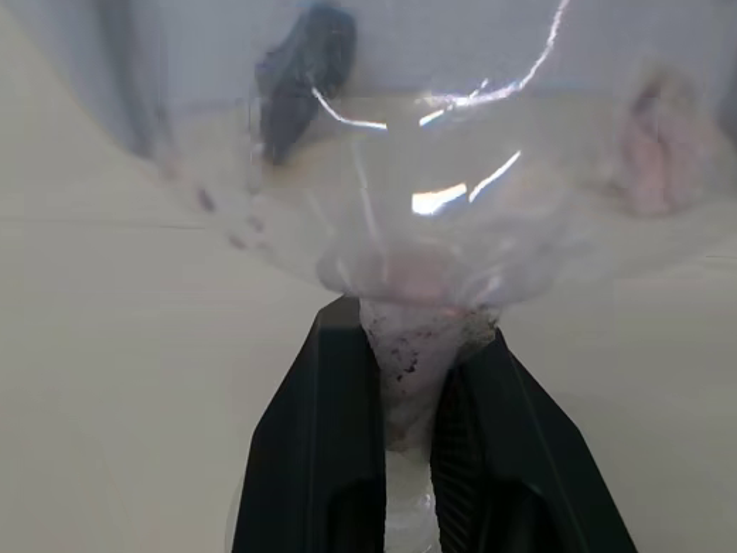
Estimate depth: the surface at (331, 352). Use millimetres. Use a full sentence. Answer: In camera coordinates, the surface at (331, 352) has a depth of 72 mm.
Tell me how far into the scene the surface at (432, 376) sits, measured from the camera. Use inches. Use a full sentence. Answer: Relative to the camera, the surface at (432, 376) sits at a depth of 2.9 in.
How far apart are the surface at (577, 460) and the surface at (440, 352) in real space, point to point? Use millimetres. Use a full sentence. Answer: The direct distance between the surface at (577, 460) and the surface at (440, 352) works out to 20 mm.
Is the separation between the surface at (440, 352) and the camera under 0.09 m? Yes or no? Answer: yes
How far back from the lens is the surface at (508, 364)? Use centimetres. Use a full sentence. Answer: The surface at (508, 364) lies at roughly 7.5 cm from the camera.
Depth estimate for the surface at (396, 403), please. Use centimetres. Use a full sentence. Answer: The surface at (396, 403) has a depth from the camera of 7.6 cm.
